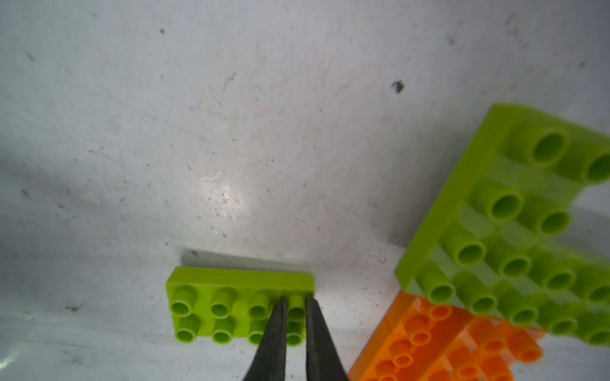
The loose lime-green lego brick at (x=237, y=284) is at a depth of 3.6 inches.
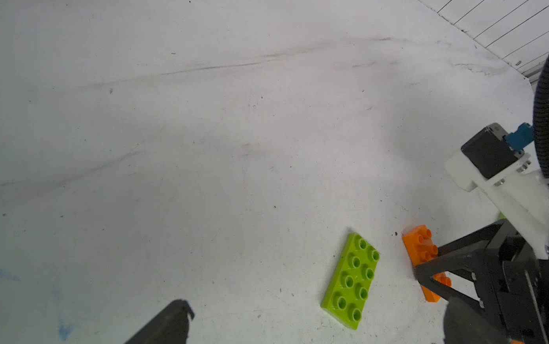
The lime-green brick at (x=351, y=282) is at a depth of 8.3 inches.
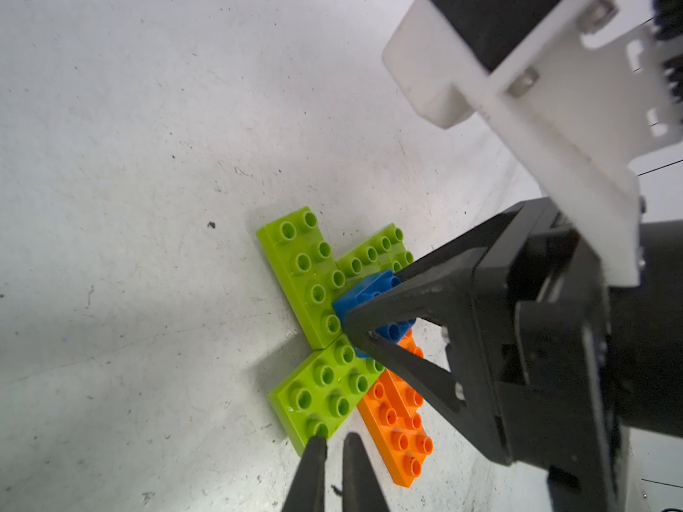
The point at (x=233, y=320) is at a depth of 5.9 inches.
